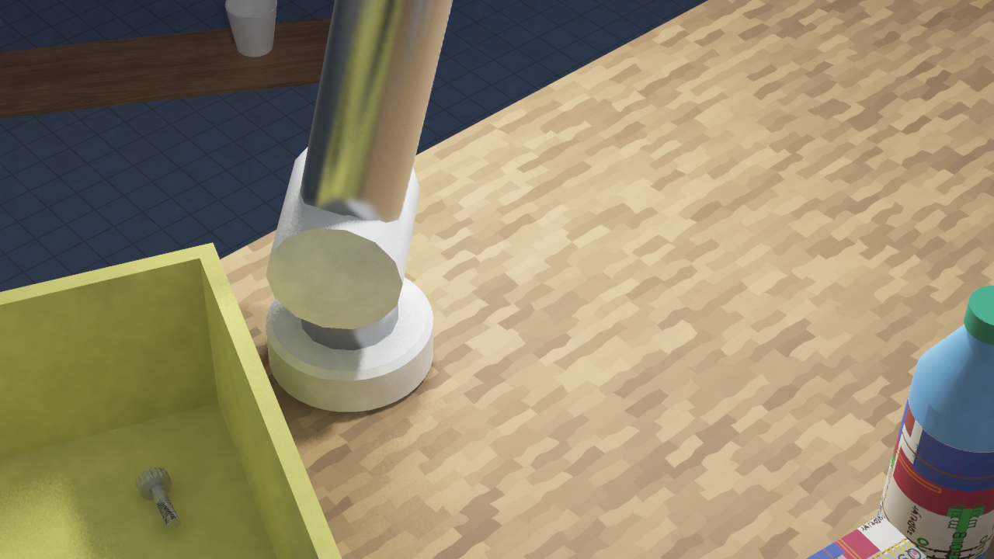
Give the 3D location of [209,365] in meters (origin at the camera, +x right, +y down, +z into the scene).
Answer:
(-0.169, 0.050, 1.026)

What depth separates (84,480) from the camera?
1.001 meters

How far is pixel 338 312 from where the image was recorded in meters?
1.000

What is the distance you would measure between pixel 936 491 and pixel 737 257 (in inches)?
11.09

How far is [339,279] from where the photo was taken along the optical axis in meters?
0.983

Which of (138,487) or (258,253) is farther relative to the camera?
(258,253)

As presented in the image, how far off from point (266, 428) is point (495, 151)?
411 millimetres

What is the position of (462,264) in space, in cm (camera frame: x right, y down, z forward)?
(-2.3, -1.0, 114.9)

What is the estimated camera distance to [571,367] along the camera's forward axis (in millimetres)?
1081

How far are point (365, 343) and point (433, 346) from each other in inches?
2.60

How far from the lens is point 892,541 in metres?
0.889

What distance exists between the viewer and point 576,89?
4.243ft

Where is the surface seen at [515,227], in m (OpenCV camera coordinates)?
(0.012, -0.035, 1.177)

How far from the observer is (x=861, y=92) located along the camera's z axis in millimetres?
1298

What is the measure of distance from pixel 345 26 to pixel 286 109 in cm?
187.3

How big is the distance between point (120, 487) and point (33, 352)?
9.4 cm

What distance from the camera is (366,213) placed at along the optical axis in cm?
96.6

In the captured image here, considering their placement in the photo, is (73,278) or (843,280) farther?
(843,280)

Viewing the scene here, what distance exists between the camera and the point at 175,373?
102.0 centimetres

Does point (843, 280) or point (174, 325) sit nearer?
point (174, 325)

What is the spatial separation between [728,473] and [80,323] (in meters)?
0.381
